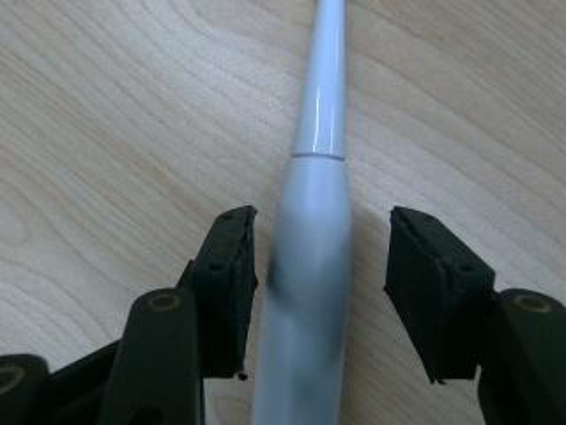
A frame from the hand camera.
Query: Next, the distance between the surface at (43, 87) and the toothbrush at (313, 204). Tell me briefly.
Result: ~101mm
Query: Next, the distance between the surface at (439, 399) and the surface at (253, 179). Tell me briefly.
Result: ~91mm
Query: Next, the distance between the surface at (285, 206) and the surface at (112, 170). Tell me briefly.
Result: ~66mm
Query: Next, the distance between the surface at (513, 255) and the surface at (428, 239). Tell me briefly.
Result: ~57mm
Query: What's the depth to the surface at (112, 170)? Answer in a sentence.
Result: It's about 126mm away.
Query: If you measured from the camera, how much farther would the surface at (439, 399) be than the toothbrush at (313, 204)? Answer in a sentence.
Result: Depth difference is 24mm.
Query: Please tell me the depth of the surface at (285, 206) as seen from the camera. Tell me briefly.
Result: Depth: 95mm.
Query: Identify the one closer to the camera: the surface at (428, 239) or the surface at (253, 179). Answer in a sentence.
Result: It looks like the surface at (428, 239) is nearer.
